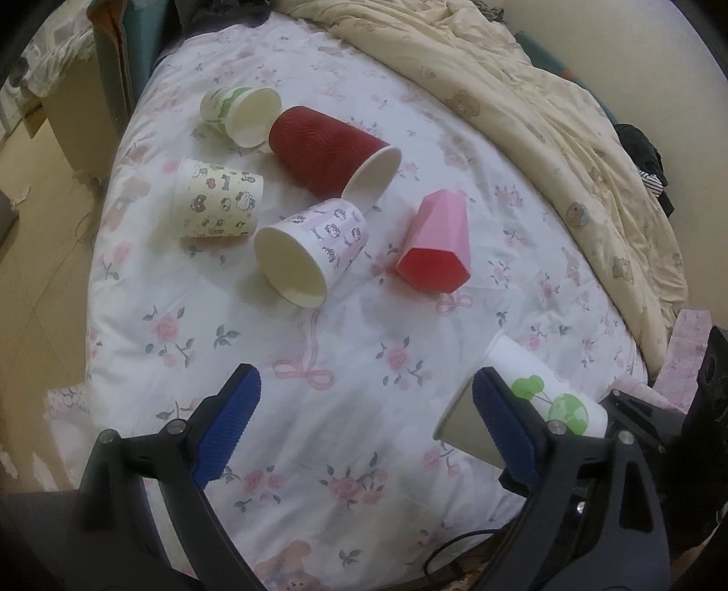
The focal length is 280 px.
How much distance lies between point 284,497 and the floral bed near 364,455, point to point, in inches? 2.9 inches
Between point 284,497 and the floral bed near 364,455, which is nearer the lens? point 284,497
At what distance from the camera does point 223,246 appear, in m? 0.218 meters
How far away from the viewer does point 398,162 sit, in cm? 25.6 centimeters
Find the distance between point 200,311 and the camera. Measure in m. 0.192 meters
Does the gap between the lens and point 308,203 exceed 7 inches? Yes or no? yes
